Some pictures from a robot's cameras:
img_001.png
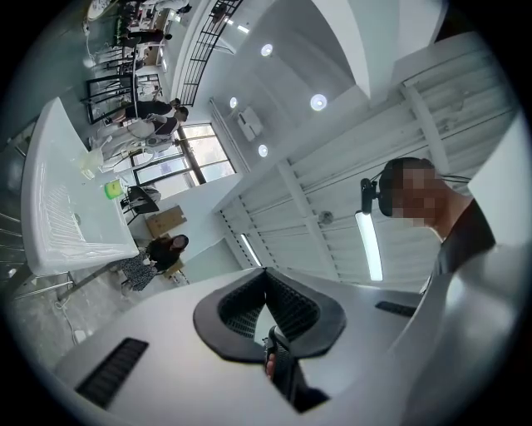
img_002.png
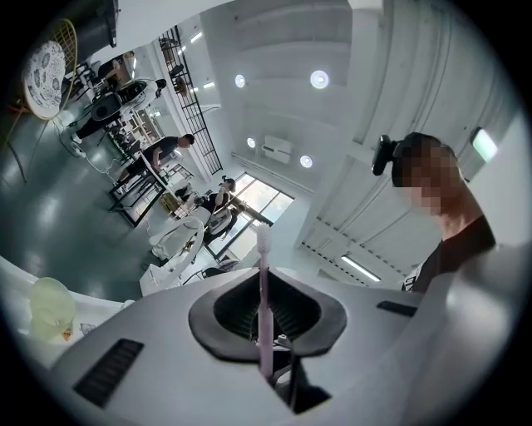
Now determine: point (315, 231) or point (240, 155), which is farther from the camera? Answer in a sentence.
Between point (315, 231) and point (240, 155), the object deeper in the scene is point (240, 155).
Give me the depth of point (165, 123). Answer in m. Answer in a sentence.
The distance from the camera to point (165, 123) comes out to 4.35 m.
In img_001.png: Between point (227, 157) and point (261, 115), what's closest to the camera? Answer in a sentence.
Measured from the camera, the closer of point (227, 157) and point (261, 115) is point (261, 115).
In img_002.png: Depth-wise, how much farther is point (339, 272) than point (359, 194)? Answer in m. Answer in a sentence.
Point (339, 272) is more remote from the camera than point (359, 194) by 2.12 m.
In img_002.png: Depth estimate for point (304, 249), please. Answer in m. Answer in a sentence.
The camera is separated from point (304, 249) by 4.48 m.
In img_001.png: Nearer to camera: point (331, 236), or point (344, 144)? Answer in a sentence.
Checking point (331, 236) against point (344, 144), the one with less depth is point (344, 144).
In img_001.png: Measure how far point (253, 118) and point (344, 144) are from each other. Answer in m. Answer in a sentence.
Taking depth into account, point (253, 118) and point (344, 144) are 5.03 m apart.
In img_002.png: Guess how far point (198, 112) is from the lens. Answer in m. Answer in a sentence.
Along the camera's viewing axis, point (198, 112) is 4.40 m out.
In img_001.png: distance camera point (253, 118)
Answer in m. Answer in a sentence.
The distance between the lens and point (253, 118) is 4.88 m.
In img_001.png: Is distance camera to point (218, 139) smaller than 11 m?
Yes.
